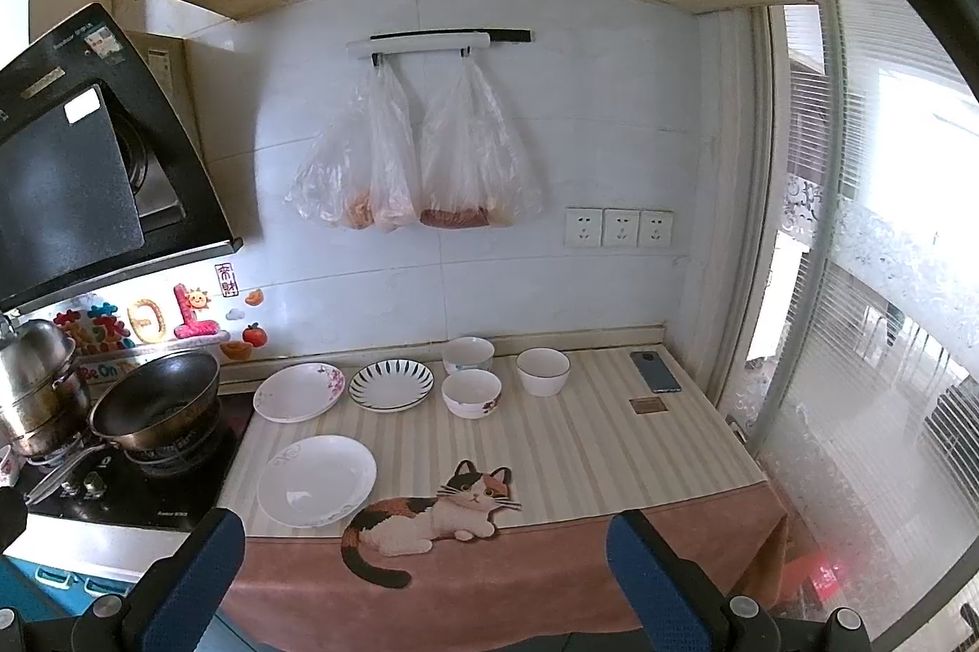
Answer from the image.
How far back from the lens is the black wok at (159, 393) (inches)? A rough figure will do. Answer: 32 inches
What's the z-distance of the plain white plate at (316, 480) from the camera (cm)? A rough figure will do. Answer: 73 centimetres
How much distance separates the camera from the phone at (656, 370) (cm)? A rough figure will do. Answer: 91 centimetres
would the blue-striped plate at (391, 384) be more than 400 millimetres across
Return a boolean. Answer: false
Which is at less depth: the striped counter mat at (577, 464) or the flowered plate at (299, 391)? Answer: the striped counter mat
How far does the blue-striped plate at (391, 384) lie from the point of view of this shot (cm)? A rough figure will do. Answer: 94 centimetres
